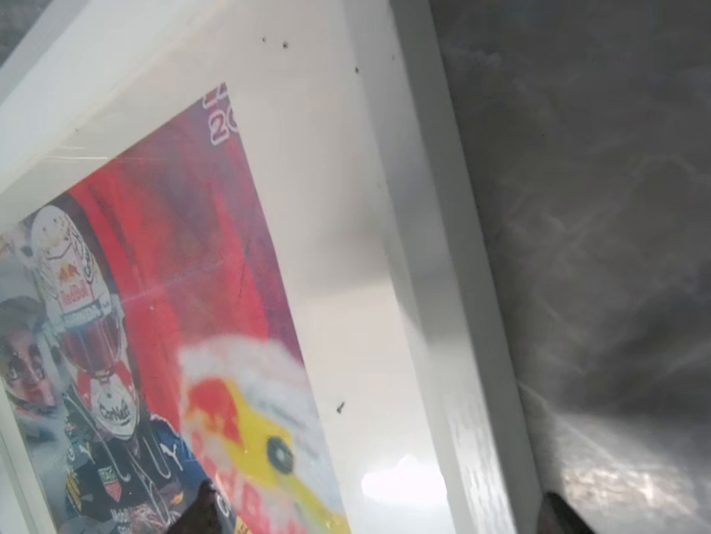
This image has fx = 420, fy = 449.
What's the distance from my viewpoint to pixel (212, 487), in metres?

0.196 m

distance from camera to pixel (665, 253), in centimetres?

9.1 cm

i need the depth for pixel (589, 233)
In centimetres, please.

9.8 cm

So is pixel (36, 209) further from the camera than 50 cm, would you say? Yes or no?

No

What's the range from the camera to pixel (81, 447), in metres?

0.267 m

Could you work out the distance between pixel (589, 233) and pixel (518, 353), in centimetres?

3.5 cm

